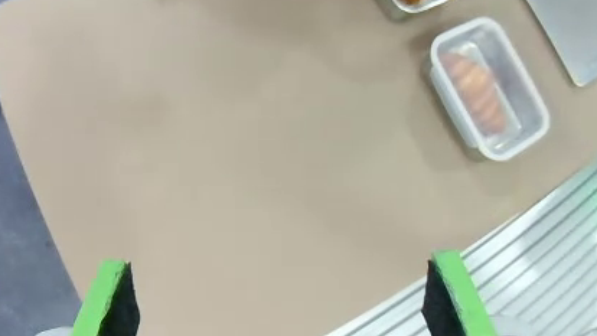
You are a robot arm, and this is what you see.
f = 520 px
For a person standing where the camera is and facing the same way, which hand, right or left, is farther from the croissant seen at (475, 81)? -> left
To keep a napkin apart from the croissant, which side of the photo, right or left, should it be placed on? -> left
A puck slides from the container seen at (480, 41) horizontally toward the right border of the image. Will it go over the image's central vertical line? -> no
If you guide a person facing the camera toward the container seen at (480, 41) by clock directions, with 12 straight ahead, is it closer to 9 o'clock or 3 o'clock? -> 9 o'clock
